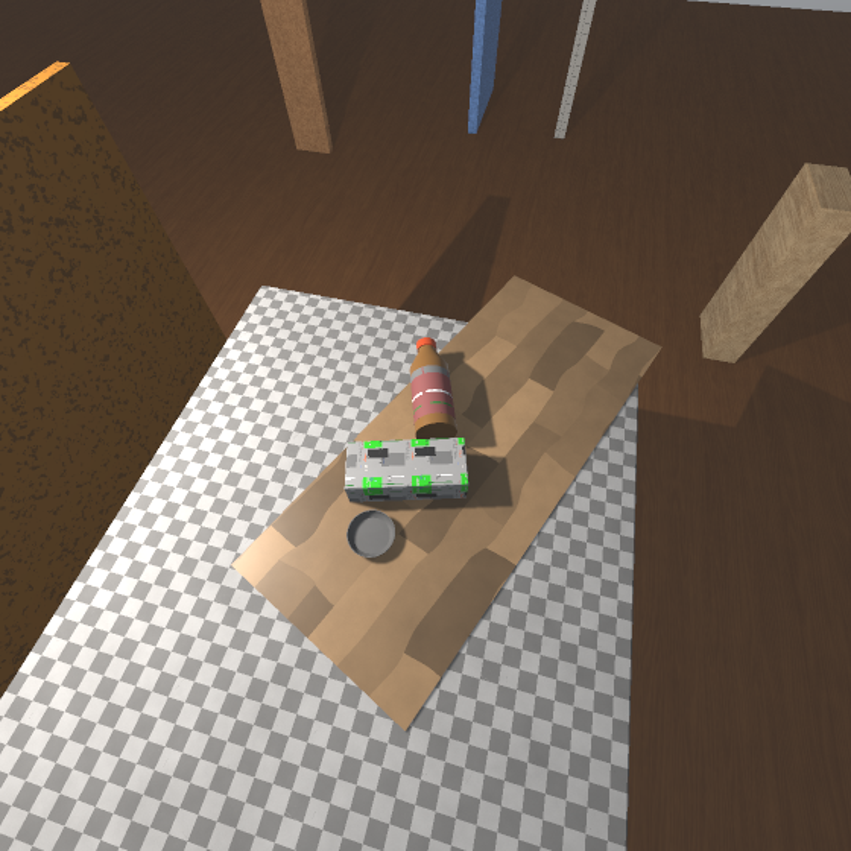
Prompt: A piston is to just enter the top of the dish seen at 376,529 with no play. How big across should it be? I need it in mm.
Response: 58

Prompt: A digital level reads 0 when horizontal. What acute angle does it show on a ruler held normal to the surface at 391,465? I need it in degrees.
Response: 90

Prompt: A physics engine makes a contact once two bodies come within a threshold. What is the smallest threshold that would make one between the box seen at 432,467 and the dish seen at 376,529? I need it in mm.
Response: 16

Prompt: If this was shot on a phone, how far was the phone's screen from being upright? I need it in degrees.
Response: 59

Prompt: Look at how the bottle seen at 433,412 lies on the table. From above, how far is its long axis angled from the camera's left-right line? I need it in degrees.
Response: 85

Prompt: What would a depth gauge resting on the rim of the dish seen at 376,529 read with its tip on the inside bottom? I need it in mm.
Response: 9

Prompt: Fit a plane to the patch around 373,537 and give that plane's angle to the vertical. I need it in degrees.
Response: 90

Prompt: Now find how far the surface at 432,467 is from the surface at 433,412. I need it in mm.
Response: 74

